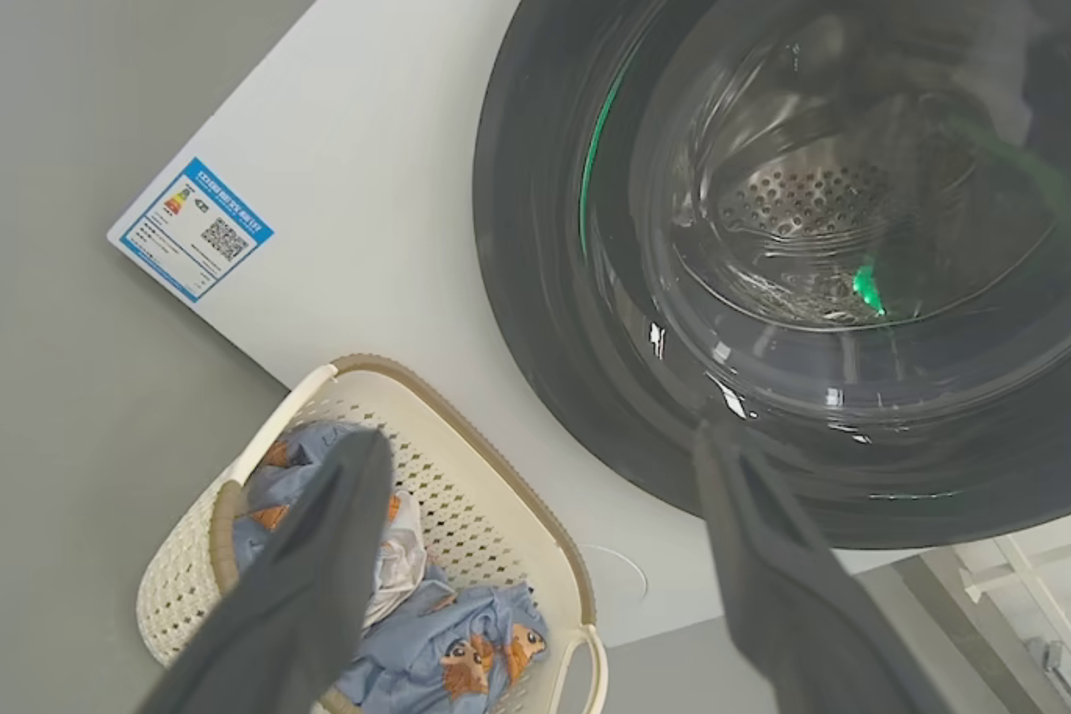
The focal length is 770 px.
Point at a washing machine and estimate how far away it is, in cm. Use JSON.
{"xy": [895, 111], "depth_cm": 43.5}
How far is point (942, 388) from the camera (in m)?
0.51
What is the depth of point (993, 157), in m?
0.44
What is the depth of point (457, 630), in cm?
50.9
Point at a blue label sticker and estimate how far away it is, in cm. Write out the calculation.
Pixel: (199, 232)
Edge pixels: (156, 197), (231, 269)
Span in the image = √((231 − 156)² + (269 − 197)²) = 104 px
True span ≈ 6.3 cm
Depth = focal length × true span ÷ span in the image = 770 × 6.3 ÷ 104 = 46.6 cm
